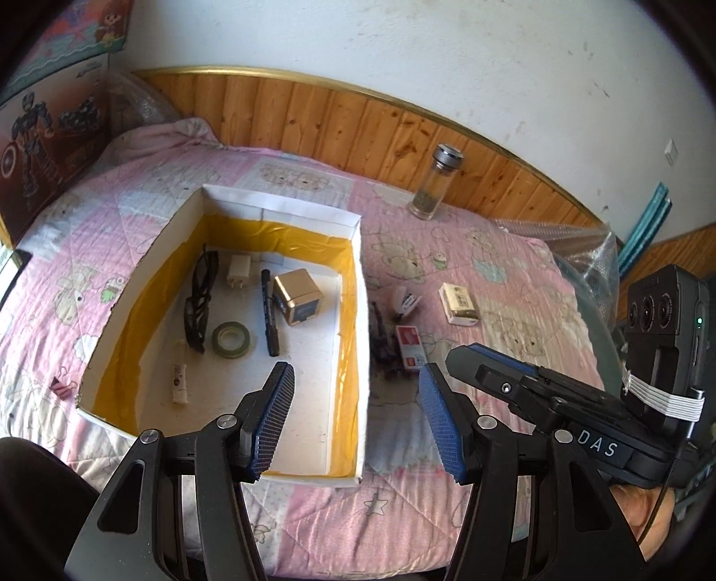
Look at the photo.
Ranking the container near (358, 277) and the bed cover near (515, 340) by depth, the farther comes out as the bed cover.
Of the gold cube near (298, 297) and the surface at (585, 341), the one sitting further away is the surface at (585, 341).
The camera sees the surface at (218, 348) at a depth of 0.30 m.
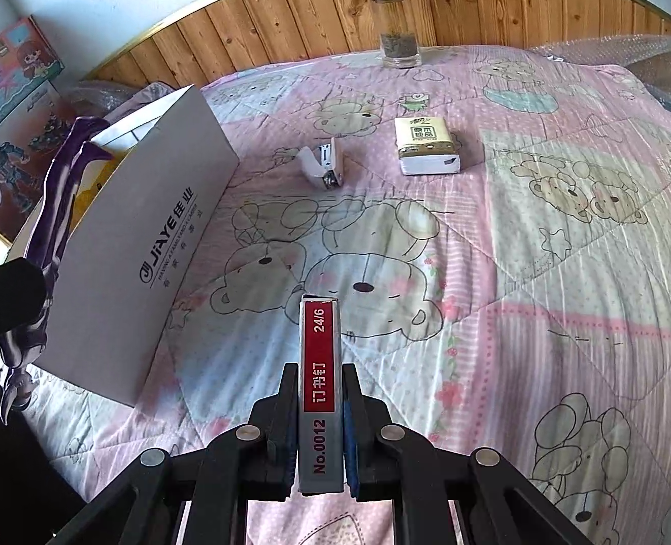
Ranking the surface at (275, 29) and the surface at (97, 427) by depth, the farther comes out as the surface at (275, 29).
Of the surface at (521, 112) and the surface at (192, 382), the one sitting further away is the surface at (521, 112).
The camera sees the surface at (192, 130) at a depth of 0.26 m.
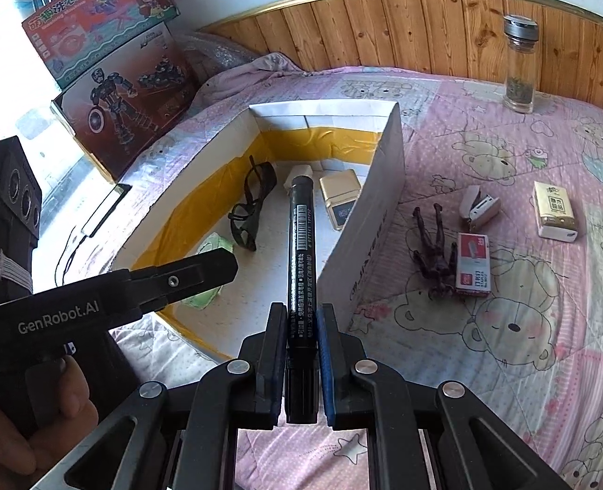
Ranking the surface at (315, 82) and the black marker near (301, 247) by depth, the farther comes out as the surface at (315, 82).
Of the surface at (311, 380) and the box near (375, 200), the one sitting further away is the box near (375, 200).
The camera sees the surface at (443, 315) at a depth of 0.25 m.
